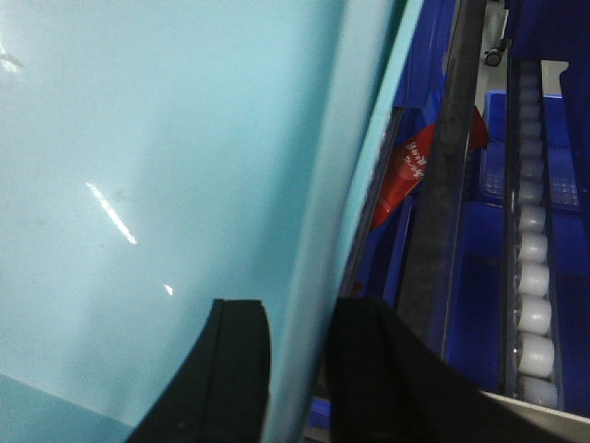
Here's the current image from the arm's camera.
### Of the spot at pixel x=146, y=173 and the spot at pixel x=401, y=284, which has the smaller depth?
spot at pixel x=146, y=173

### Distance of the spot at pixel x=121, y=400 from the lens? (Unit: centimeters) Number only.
18.9

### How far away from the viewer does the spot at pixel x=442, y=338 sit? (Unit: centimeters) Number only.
33.5

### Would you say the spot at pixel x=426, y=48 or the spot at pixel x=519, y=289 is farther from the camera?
spot at pixel x=426, y=48

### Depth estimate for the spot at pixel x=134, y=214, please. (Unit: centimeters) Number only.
19.6

